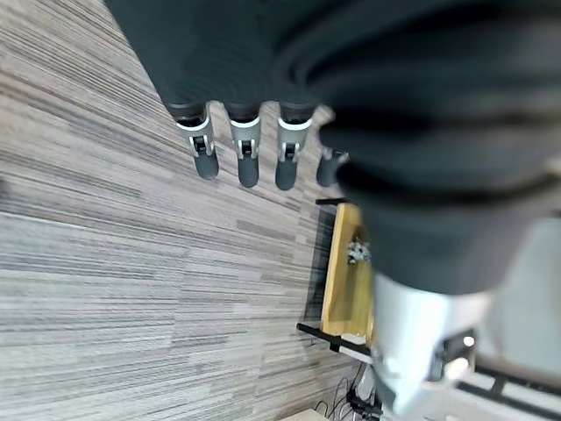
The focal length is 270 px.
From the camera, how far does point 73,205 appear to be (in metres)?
0.532

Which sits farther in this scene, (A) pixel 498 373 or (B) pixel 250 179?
(A) pixel 498 373

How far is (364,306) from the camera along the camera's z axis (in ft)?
3.682

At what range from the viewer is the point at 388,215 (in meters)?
0.062

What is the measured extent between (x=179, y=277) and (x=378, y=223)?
72.0cm

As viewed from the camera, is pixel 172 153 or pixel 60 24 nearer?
pixel 60 24

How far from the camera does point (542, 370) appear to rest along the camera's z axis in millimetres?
774

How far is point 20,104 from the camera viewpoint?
0.461 metres

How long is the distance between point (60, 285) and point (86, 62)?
0.436m

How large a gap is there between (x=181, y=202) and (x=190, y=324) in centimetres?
33.2

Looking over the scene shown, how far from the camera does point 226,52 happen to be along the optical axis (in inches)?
2.37

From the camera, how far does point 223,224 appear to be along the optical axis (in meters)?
0.793

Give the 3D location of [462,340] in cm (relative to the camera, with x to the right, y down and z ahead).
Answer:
(5.1, 3.3, 7.9)

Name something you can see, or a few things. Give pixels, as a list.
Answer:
- shoe rack (342,294)

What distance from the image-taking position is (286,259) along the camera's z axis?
39.43 inches

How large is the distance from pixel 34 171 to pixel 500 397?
1.106 meters

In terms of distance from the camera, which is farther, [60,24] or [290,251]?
[290,251]

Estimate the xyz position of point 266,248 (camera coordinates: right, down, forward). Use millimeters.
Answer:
(-66, 73, 930)
